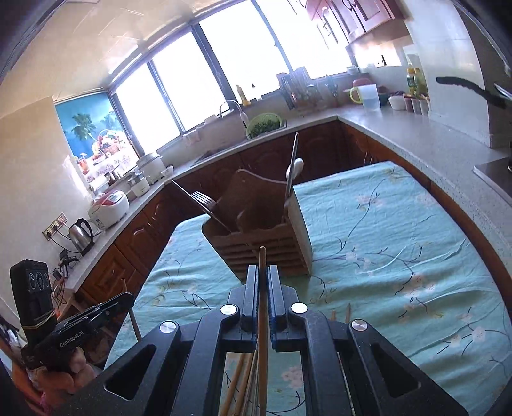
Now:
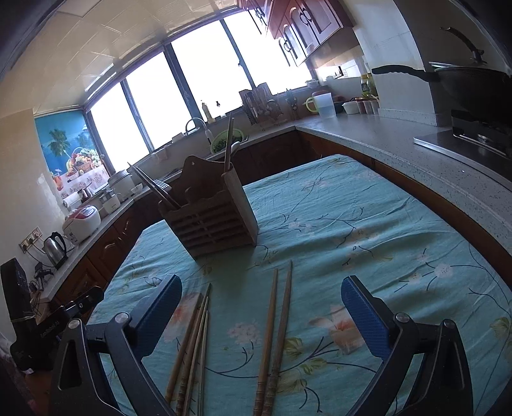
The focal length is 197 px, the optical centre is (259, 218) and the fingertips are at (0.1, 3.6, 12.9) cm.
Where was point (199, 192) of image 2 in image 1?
[253, 216]
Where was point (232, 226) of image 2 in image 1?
[289, 258]
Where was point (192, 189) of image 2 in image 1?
[245, 214]
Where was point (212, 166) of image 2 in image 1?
[268, 187]
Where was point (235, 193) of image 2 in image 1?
[296, 224]
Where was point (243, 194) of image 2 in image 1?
[302, 223]
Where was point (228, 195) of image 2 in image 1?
[290, 230]
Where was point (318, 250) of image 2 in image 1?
[376, 295]
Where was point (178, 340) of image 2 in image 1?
[227, 374]
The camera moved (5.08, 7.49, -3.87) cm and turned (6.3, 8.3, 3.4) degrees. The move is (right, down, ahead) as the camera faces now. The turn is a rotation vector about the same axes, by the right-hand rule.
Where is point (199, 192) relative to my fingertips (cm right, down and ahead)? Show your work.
Same point in image 1: (253, 216)
Lens distortion: small
Without the rotation = (253, 216) rotated by (-6.3, -8.3, -3.4) degrees = (225, 239)
Parallax in y = 239 - 192 = 47 px
Pixels from centre = 239 - 218 = 21 px
Depth = (focal length * move down - pixels from centre * move ahead) / parallax = (197 * 7.49 - 21 * (-3.87)) / 47 = (1475.53 - (-81.27)) / 47 = 1556.8 / 47 = 33.1 cm
Right of the camera ~ -10.5 cm
Down from the camera ~ -4.7 cm
From the fingertips = (right, down, depth) - fingertips = (-10.5, -4.7, 33.1) - (0.1, 3.6, 12.9) = (-10.6, -8.3, 20.2) cm
Between the fingers? no
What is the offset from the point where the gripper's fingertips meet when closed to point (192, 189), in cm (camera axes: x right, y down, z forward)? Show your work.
Same point in image 1: (245, 214)
Lens distortion: small
Without the rotation = (245, 214) rotated by (-6.3, -8.3, -3.4) degrees = (216, 238)
Parallax in y = 238 - 189 = 49 px
Pixels from centre = 238 - 218 = 20 px
Depth = (focal length * move down - pixels from centre * move ahead) / parallax = (197 * 7.49 - 20 * (-3.87)) / 49 = (1475.53 - (-77.4)) / 49 = 1552.93 / 49 = 31.7 cm
Right of the camera ~ -11.4 cm
Down from the camera ~ -4.9 cm
From the fingertips = (right, down, depth) - fingertips = (-11.4, -4.9, 31.7) - (0.1, 3.6, 12.9) = (-11.5, -8.5, 18.8) cm
Between the fingers? no
